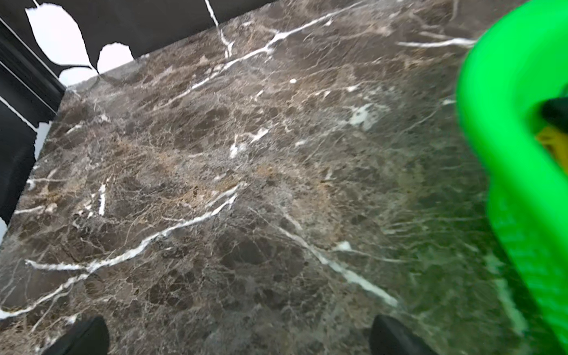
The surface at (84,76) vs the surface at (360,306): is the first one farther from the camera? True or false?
True.
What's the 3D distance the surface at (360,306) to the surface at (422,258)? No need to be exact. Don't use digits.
Five centimetres.
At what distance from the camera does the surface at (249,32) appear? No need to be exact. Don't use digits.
Thirty-six centimetres.
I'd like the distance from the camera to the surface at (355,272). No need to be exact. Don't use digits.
Nineteen centimetres.
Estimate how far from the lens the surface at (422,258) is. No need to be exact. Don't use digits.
Eighteen centimetres.
